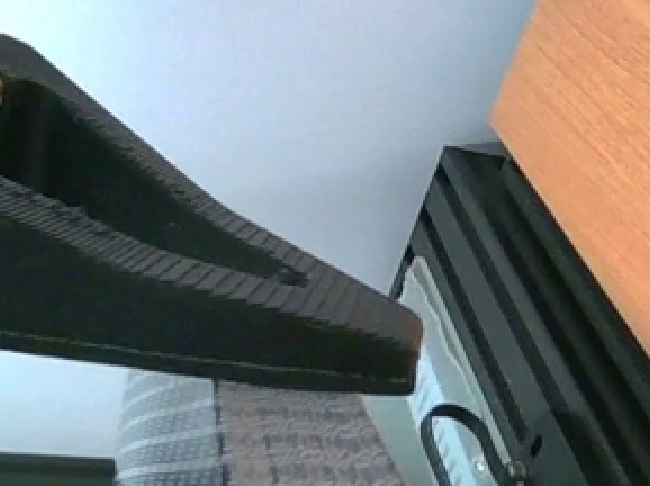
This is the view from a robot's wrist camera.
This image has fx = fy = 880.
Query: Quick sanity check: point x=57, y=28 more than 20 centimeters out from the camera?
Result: Yes
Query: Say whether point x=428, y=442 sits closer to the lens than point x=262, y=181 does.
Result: Yes
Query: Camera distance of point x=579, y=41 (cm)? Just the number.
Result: 38.3
